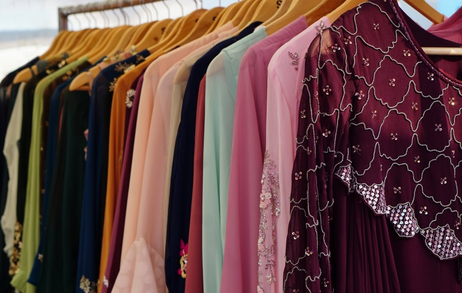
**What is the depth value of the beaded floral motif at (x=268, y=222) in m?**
1.42

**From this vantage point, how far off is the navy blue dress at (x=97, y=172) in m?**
1.81

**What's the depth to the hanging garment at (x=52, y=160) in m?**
1.97

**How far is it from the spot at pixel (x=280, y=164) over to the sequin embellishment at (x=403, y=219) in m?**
0.27

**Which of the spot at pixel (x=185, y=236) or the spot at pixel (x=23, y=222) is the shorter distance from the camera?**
spot at pixel (x=185, y=236)

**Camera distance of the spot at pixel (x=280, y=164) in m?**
1.41

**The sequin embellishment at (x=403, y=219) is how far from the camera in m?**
1.42

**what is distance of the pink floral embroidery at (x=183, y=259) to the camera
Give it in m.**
1.61

